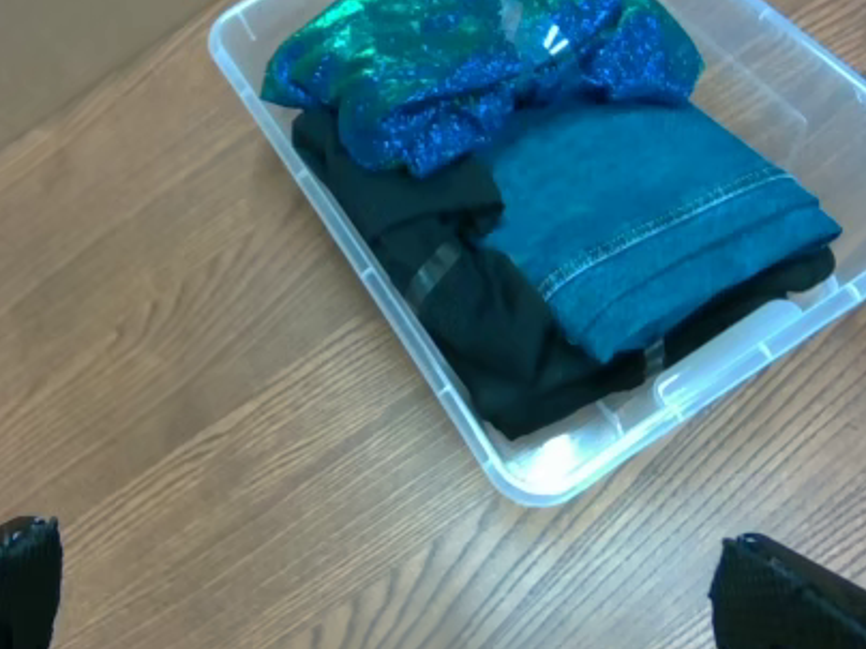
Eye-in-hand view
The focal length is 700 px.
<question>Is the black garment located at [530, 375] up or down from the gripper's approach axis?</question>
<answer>down</answer>
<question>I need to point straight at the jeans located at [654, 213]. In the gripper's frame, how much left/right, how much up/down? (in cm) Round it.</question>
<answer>right: 15 cm, down: 5 cm</answer>
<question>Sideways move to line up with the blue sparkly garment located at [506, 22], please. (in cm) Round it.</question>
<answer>right: 7 cm</answer>
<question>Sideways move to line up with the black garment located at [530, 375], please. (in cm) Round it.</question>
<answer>right: 8 cm</answer>
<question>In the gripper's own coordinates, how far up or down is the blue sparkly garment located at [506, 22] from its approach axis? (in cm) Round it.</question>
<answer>up: 5 cm</answer>
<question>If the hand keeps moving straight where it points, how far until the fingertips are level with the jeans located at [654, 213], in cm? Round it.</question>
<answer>roughly 31 cm</answer>
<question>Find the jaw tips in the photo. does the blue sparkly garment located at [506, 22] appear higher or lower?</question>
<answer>higher</answer>
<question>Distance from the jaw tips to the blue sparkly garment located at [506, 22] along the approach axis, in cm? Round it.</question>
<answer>roughly 37 cm</answer>
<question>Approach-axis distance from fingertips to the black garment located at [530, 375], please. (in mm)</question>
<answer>roughly 267 mm</answer>
